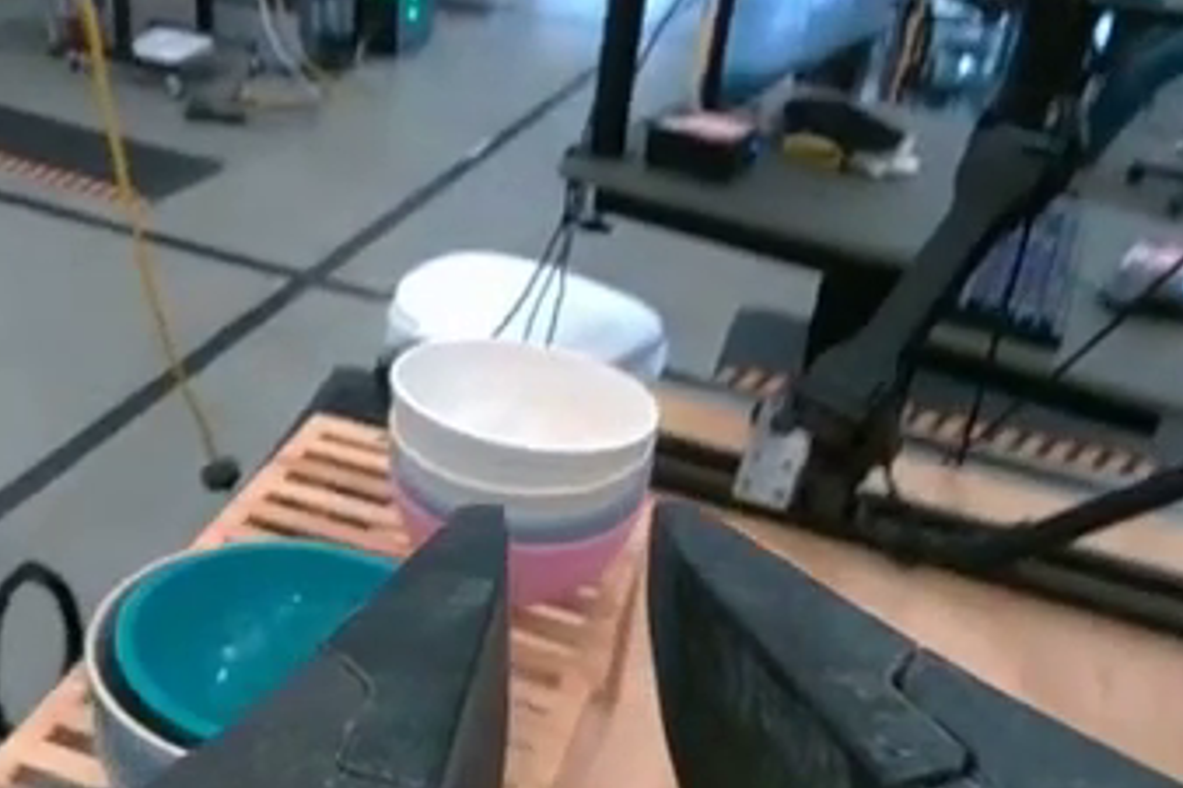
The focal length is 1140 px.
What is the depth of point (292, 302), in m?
3.074
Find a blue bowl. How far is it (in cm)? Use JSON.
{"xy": [239, 607], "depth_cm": 53.7}
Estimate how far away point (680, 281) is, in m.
3.290
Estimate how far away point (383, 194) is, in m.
3.805
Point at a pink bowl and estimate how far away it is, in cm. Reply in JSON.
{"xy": [551, 565], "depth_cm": 61.3}
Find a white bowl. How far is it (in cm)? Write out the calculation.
Location: (526, 415)
Edge pixels: (393, 415), (656, 415)
Size in pixels = 656 - 393 = 263 px
Physical size ≈ 14.6 cm
Distance = focal length × physical size / size in pixels = 1140 × 14.6 / 263 = 63.3 cm
